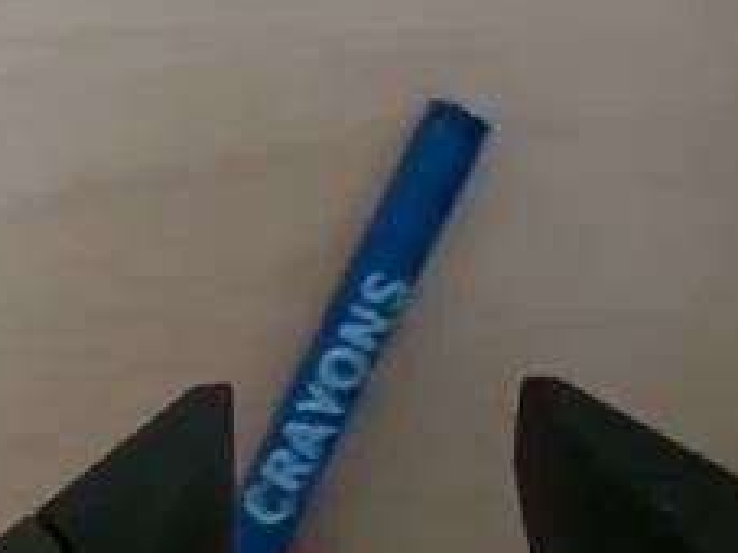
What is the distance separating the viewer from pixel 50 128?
121mm

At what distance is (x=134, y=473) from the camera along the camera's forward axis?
80 millimetres

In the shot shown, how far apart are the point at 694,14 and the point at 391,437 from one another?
61 millimetres

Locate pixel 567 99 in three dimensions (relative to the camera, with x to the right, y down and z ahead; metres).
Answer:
(0.023, -0.021, 0.126)

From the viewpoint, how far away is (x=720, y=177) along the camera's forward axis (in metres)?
0.13

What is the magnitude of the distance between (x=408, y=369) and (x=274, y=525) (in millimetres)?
24

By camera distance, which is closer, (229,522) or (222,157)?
(229,522)

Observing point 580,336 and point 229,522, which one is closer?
point 229,522

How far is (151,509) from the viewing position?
0.07m

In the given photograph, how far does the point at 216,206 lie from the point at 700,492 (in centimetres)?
6.5

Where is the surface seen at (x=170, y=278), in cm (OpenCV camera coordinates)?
(-2.4, 0.0, 12.4)

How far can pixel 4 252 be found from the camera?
4.80 inches

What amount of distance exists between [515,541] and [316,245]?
0.141 ft

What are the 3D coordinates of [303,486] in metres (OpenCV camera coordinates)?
(-0.008, 0.024, 0.121)

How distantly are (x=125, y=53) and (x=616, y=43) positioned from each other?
2.28 inches

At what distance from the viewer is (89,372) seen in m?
0.12

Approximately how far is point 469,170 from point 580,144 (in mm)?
14

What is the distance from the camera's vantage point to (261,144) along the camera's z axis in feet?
0.41

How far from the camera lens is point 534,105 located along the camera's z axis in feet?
0.41

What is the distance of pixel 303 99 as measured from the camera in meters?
0.12
